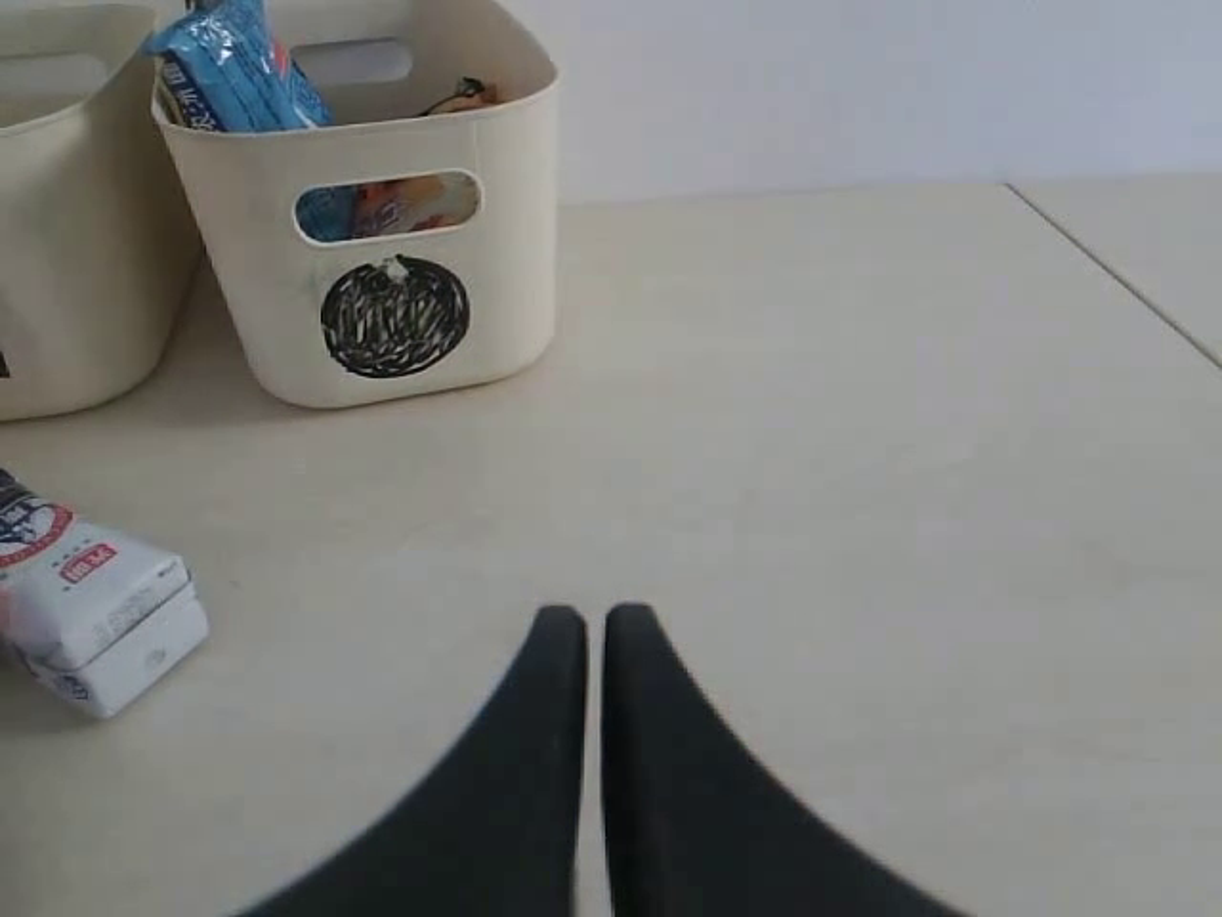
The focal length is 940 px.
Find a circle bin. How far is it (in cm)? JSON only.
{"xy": [455, 300], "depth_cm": 44.2}
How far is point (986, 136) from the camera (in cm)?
66.2
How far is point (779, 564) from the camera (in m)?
0.378
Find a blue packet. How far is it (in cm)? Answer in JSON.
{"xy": [231, 77], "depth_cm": 41.9}
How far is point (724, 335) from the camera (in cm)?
52.1
